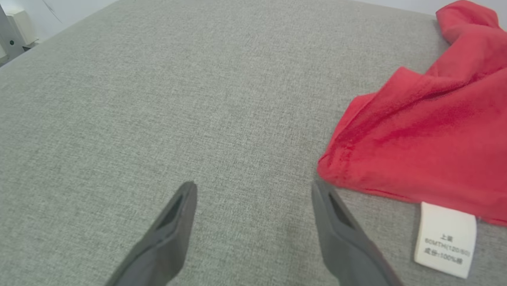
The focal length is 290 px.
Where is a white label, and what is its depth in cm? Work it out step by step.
Position in the image: (445, 247)
Edges: (418, 233), (474, 247)
Size in the image = sqrt((474 - 418)^2 + (247 - 233)^2) = 58 px
Actual size: about 2.9 cm
Depth = focal length * actual size / size in the image = 290 * 2.9 / 58 = 14.5 cm
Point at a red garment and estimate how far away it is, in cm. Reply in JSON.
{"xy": [487, 138], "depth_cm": 16.4}
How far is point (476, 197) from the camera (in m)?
0.149
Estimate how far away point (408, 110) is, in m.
0.166
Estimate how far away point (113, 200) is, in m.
0.156
